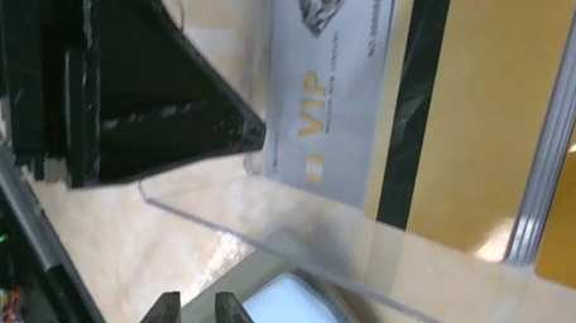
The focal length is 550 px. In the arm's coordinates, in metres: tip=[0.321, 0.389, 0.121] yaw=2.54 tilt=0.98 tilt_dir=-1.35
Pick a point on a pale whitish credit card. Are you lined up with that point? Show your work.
Pale whitish credit card: at (329, 6)
Where the gripper would land if lowered vertically: (391, 231)
Offset right in the image ≈ -0.034 m
Offset up in the image ≈ 0.086 m
Image right, in the arm's axes = (cos(yaw), sin(yaw)) = (cos(2.54), sin(2.54)) = (-0.824, 0.566)
Image up, in the arm's axes = (-sin(yaw), cos(yaw)) = (-0.566, -0.824)
Move = offset right · image right + offset up · image up = -0.034 · (-0.824, 0.566) + 0.086 · (-0.566, -0.824) = (-0.021, -0.090) m
Target = tip + move = (0.321, 0.389) + (-0.021, -0.090) = (0.300, 0.299) m
Distance to move = √((-0.021)² + (-0.090)²) = 0.092 m
Lined up (within 0.02 m)? 0.092 ≥ 0.02, so no
